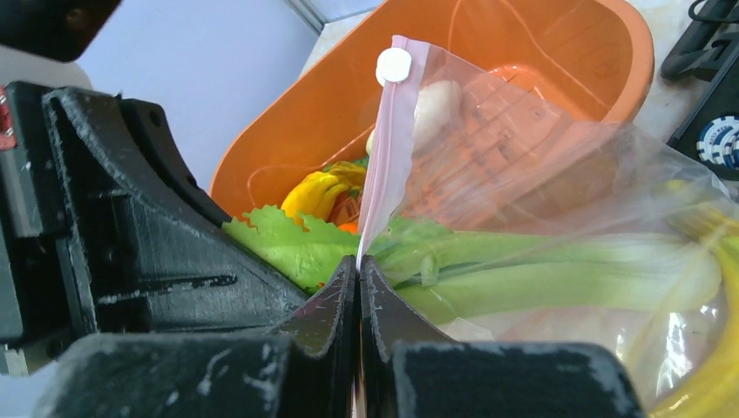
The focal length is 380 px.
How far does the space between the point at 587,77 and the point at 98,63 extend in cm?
68.2

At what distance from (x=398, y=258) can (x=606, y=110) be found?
0.252 m

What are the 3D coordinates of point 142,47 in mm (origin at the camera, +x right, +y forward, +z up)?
(-383, 628, 277)

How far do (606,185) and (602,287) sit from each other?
6.8 cm

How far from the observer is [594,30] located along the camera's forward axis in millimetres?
246

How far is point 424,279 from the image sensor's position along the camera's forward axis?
0.498 ft

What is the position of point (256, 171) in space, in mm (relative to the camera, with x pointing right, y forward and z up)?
(-140, 467, 49)

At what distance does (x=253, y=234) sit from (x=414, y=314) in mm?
88

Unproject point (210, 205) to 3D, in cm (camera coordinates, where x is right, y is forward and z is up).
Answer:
(-6.9, 16.3, 0.3)

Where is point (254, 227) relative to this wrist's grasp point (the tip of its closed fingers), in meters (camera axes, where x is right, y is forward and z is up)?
(-0.043, 0.007, 0.014)

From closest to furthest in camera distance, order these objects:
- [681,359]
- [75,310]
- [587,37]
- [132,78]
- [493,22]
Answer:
1. [75,310]
2. [681,359]
3. [587,37]
4. [493,22]
5. [132,78]

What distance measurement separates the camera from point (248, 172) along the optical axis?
461 mm

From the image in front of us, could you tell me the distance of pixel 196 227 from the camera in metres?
0.141

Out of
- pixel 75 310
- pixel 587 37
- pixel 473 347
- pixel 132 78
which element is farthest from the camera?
pixel 132 78

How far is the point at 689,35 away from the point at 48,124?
0.467 m

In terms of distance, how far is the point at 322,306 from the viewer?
0.308 feet

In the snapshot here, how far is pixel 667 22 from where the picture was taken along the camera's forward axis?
1.224ft

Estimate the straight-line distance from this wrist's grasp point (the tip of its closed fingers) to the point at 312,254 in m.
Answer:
0.019

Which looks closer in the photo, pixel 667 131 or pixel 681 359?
pixel 681 359

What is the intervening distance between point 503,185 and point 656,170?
0.121 m

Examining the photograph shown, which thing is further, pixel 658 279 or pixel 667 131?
pixel 667 131

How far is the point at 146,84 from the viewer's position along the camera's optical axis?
2.105 ft

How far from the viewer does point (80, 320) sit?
135mm

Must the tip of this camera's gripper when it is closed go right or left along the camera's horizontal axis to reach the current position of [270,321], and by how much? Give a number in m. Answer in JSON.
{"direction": "left", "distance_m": 0.034}

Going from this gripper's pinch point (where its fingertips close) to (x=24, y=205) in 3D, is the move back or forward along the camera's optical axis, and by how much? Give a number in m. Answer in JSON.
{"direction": "back", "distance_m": 0.027}

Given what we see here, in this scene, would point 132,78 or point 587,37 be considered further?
point 132,78

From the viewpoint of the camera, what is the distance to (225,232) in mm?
153
